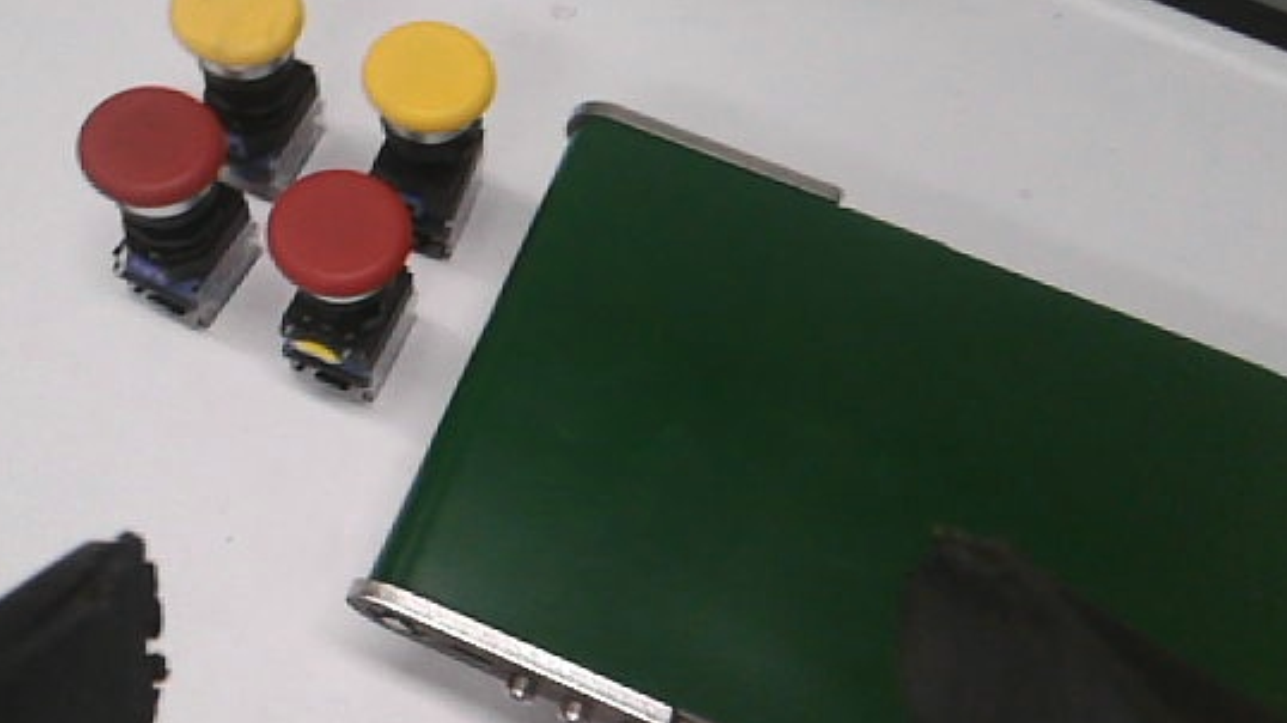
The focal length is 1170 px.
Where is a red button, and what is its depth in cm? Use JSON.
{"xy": [156, 147], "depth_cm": 31.8}
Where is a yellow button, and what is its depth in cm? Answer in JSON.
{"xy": [240, 10], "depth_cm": 34.2}
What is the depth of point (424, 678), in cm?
34.0
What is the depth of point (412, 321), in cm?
37.6
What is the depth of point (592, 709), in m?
0.282
